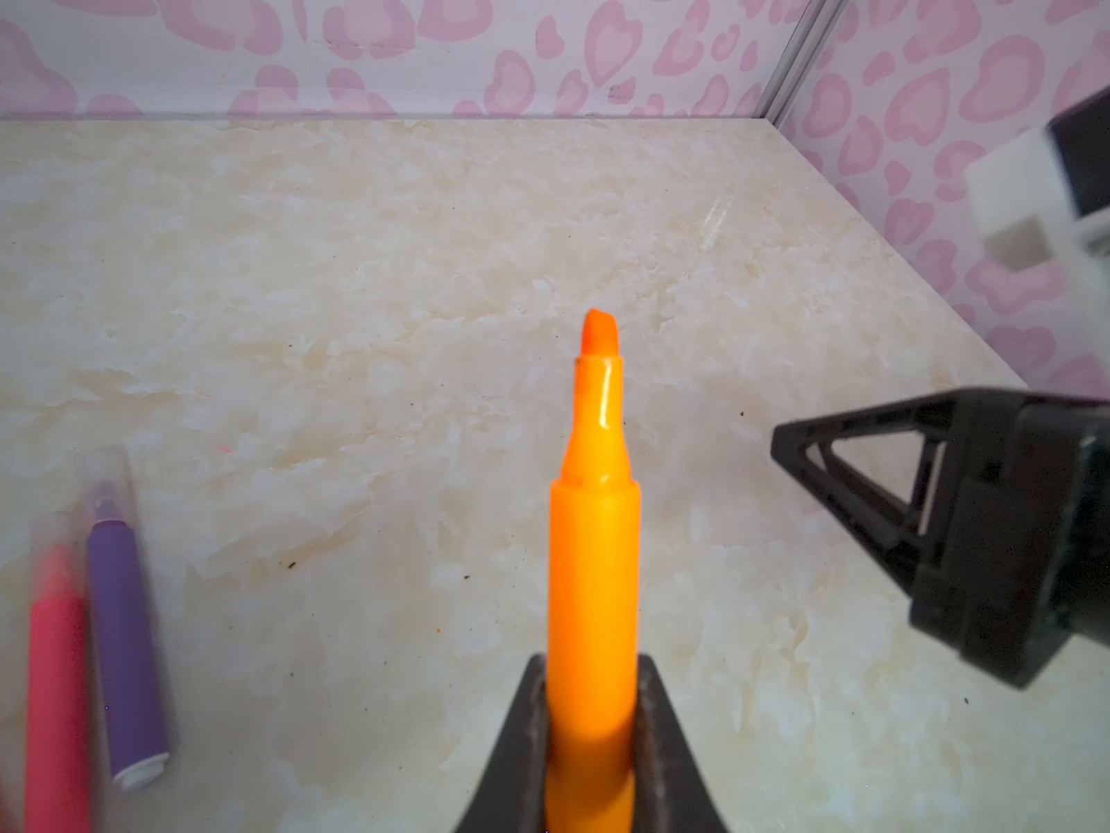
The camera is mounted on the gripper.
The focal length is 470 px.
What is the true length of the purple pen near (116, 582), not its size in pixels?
14.8 cm
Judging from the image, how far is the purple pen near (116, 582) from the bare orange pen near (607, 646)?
24.1 cm
